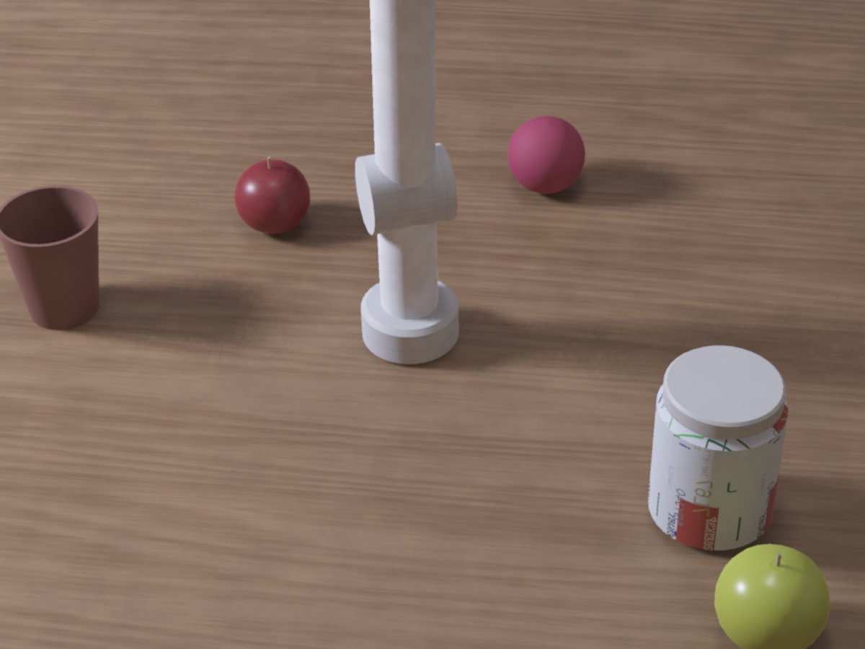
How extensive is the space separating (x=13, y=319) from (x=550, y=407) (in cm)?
43.8

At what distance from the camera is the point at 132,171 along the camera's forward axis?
1574 mm

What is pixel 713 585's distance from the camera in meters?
1.19

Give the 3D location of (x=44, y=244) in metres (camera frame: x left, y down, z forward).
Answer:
(0.293, -0.060, 1.341)

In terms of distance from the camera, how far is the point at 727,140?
5.233 ft

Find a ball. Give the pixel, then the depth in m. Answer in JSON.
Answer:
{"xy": [546, 154], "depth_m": 1.491}

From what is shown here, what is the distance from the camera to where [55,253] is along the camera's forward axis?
134.7 centimetres

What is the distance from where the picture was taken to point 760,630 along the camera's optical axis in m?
1.11

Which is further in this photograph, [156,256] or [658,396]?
[156,256]

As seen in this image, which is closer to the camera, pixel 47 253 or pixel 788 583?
pixel 788 583

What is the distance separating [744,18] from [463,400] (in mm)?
624

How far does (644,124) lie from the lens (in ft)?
5.30

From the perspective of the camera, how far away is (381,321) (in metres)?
1.35

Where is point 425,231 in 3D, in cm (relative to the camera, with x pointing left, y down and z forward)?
(0.5, -6.8, 130.8)

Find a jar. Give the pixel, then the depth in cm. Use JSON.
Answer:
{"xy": [717, 447], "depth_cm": 114.8}

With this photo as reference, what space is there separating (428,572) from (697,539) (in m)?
0.18

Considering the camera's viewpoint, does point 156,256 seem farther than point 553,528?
Yes

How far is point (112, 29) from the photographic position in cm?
176.2

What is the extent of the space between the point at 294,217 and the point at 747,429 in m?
0.48
